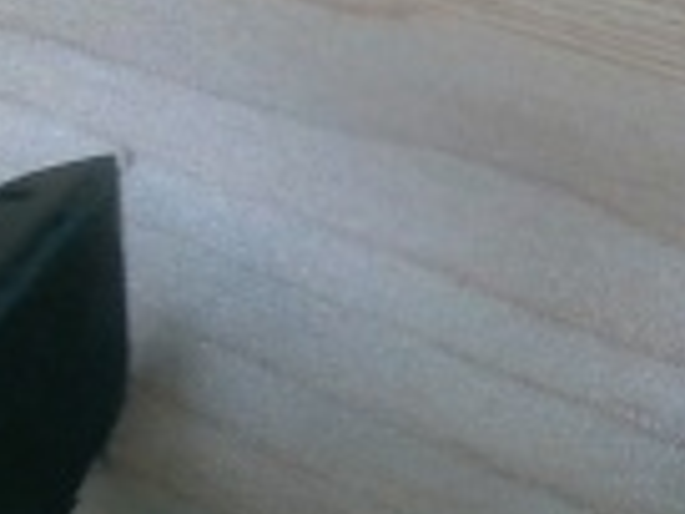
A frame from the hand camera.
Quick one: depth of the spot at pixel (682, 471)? Roughly 10.1cm.
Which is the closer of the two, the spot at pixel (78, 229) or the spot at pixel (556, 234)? The spot at pixel (78, 229).
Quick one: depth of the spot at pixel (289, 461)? Roughly 10.3cm.
